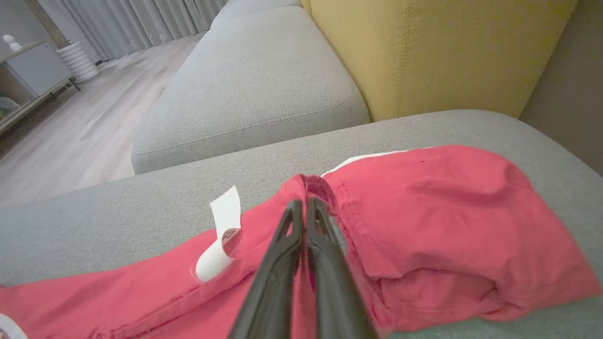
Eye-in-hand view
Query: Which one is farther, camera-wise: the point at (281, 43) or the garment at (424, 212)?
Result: The point at (281, 43)
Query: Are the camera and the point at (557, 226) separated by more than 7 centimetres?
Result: Yes
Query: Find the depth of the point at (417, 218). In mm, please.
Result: 173 millimetres
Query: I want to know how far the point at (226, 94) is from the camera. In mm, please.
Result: 535 millimetres
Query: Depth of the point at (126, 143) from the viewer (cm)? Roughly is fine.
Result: 127 centimetres
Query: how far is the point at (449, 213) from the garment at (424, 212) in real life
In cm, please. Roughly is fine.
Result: 2 centimetres
